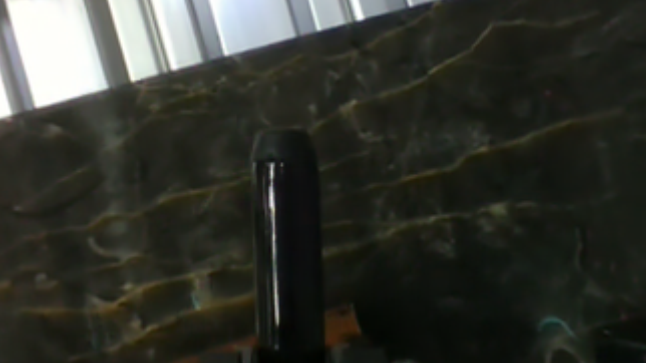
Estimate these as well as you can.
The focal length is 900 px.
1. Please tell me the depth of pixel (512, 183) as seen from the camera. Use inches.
15 inches
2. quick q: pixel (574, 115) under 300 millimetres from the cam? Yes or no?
no
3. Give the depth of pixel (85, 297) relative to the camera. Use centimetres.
37 centimetres
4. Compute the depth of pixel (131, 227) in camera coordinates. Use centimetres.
37 centimetres
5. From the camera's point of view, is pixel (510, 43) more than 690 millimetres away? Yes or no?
no
